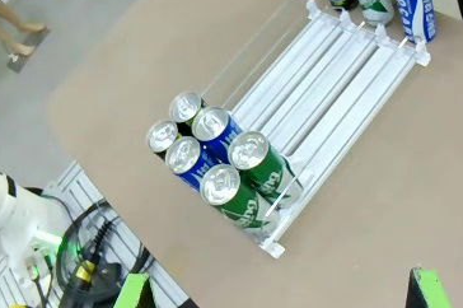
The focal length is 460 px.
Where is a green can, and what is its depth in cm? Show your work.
Position in the image: (224, 191)
Endpoints: (224, 213), (250, 187)
Size in the image = √((250 − 224)² + (213 − 187)²) = 37 px
Physical size ≈ 4.5 cm
Distance from the camera = focal length × physical size / size in the image = 460 × 4.5 / 37 = 55.9 cm
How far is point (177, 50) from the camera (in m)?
0.91
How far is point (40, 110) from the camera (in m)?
2.49
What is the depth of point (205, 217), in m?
0.69
